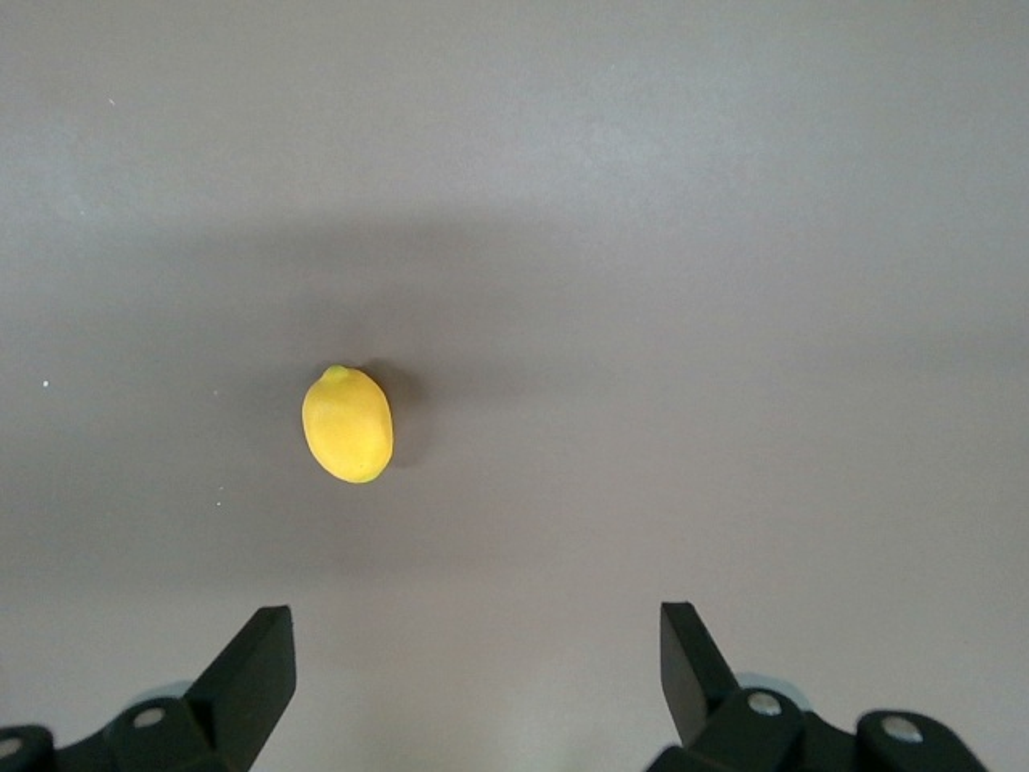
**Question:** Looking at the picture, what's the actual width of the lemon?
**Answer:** 6.3 cm

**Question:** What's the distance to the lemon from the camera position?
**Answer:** 44.5 cm

